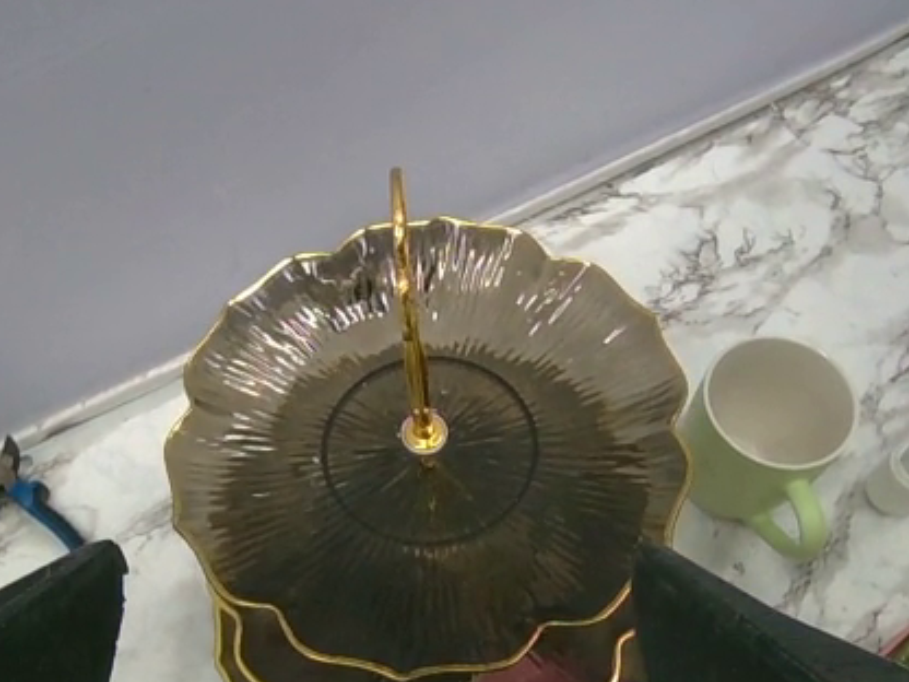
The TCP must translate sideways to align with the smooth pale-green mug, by 8.5 in to the right.
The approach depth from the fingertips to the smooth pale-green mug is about 10.1 in.
